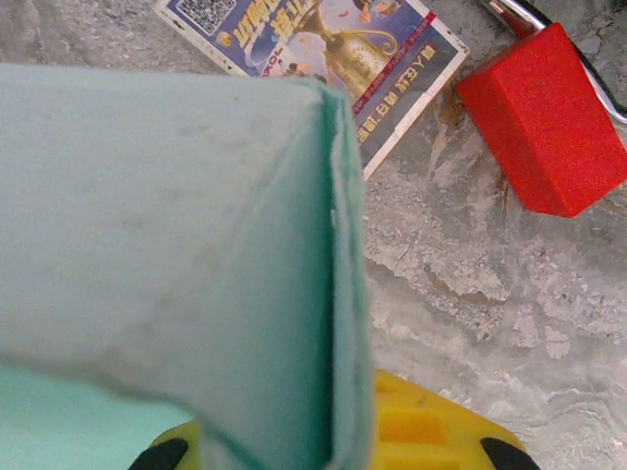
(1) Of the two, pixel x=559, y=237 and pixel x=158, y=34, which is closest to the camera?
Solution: Pixel x=158, y=34.
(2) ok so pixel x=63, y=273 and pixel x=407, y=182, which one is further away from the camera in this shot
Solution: Pixel x=407, y=182.
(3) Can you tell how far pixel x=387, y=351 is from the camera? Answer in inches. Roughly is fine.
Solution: Around 7 in.
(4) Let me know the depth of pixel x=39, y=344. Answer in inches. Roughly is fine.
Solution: Around 5 in.
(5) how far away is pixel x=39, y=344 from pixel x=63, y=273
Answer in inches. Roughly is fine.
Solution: Around 1 in.
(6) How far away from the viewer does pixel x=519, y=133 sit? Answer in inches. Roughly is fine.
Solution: Around 6 in.
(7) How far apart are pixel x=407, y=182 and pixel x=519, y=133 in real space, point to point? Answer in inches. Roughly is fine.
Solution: Around 2 in.
